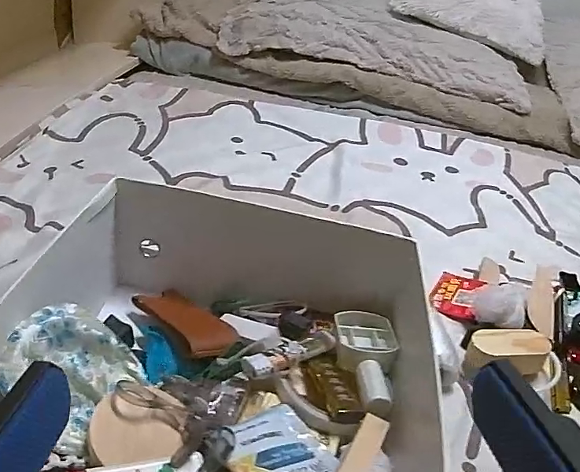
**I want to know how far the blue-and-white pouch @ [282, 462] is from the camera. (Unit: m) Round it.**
0.26

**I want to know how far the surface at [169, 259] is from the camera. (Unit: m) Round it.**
0.42

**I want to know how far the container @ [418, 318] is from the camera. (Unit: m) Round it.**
0.33

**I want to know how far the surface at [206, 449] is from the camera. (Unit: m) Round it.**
0.26

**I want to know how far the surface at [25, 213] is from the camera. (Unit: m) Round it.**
0.49

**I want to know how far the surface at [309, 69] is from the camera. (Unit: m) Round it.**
0.91

